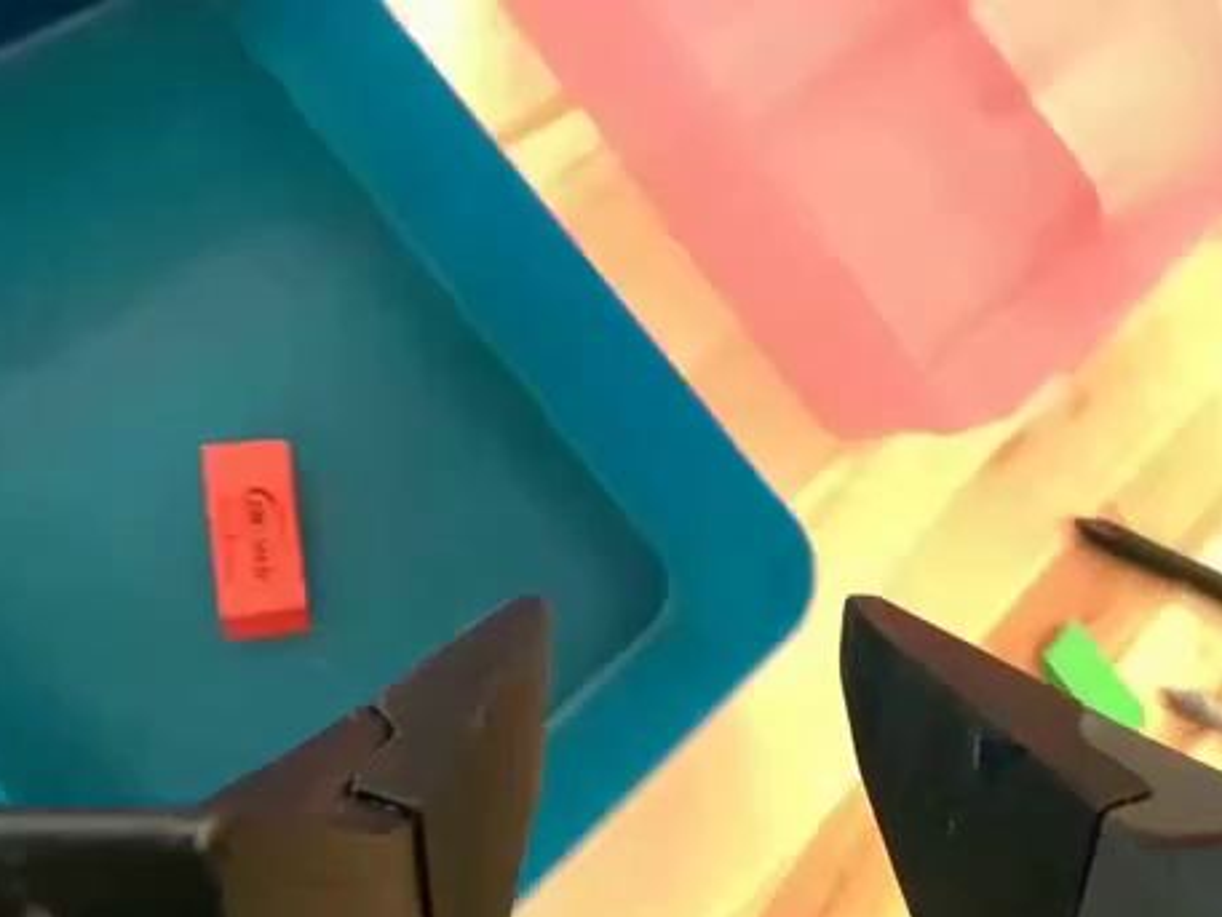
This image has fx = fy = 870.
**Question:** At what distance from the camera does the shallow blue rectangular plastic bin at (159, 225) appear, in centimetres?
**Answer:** Somewhere near 23.6 centimetres.

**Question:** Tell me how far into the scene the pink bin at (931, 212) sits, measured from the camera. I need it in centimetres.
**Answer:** Close to 31.7 centimetres.

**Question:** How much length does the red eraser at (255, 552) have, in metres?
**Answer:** It's about 0.051 metres long.

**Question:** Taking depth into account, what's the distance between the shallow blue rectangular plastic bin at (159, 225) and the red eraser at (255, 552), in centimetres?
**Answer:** 9.6 centimetres

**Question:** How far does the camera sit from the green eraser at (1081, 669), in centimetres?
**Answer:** The depth is 29.8 centimetres.

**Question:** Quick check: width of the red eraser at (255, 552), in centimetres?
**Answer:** Roughly 2.1 centimetres.

